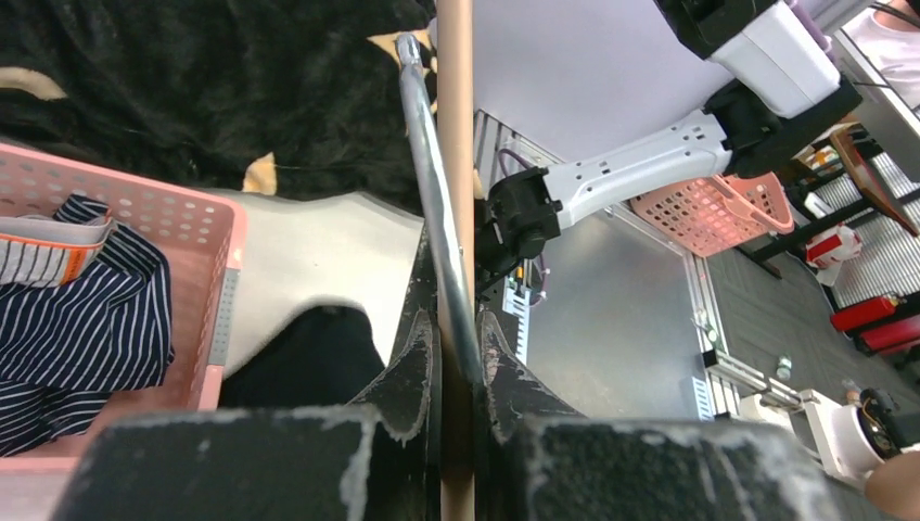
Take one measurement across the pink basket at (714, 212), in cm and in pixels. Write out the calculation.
Actual size ≈ 27.3 cm
Edges: (659, 229), (783, 193)
Size in the image = √((783 - 659)² + (229 - 193)²) = 129 px
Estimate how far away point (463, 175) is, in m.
0.126
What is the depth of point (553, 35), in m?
0.703
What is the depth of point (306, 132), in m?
0.462
